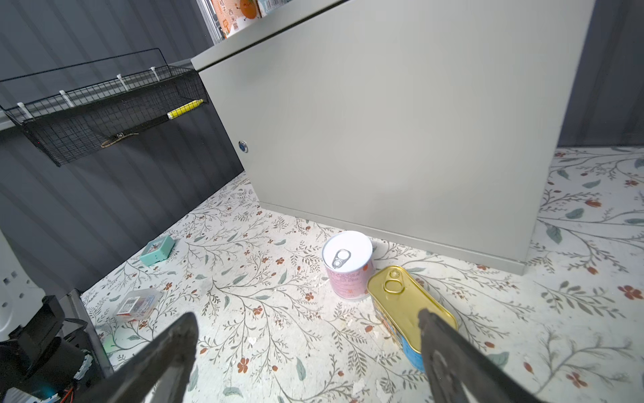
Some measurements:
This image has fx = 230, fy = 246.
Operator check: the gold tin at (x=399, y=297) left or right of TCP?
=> Right
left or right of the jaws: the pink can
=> Right
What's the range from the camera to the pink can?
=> Approx. 33.0cm
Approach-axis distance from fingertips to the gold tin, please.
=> Approx. 12.5cm
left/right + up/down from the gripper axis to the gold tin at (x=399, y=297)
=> Right 10.8cm / down 13.2cm
